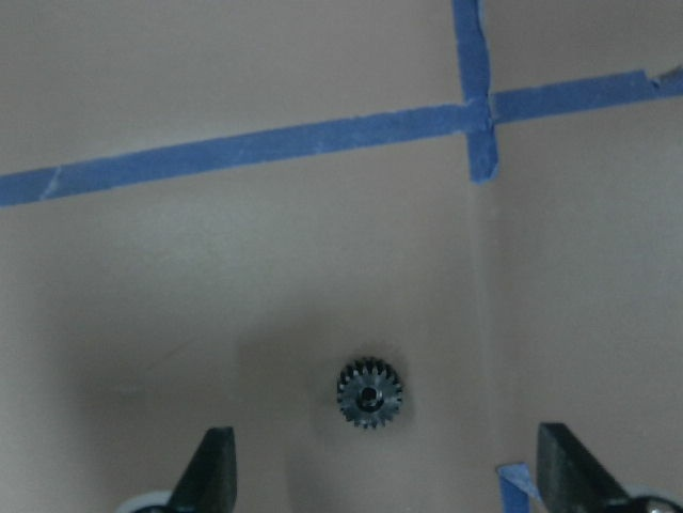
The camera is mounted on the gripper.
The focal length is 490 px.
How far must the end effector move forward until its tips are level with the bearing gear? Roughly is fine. 7mm.
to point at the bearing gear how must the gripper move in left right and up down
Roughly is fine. 4mm to the left, 14mm up.
